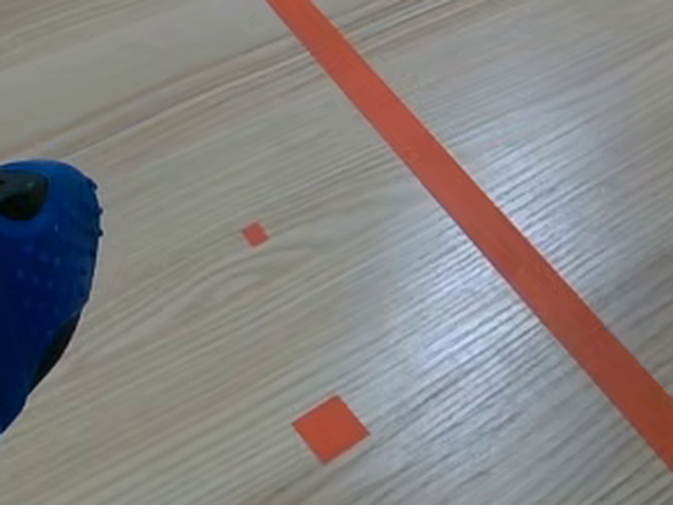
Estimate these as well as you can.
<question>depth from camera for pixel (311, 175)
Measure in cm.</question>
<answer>Around 38.8 cm</answer>
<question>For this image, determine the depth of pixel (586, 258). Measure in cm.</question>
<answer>Around 36.2 cm</answer>
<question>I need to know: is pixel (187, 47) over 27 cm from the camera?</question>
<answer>Yes</answer>
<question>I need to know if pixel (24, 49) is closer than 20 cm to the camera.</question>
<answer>No</answer>
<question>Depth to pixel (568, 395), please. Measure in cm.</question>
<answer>Around 33.0 cm</answer>
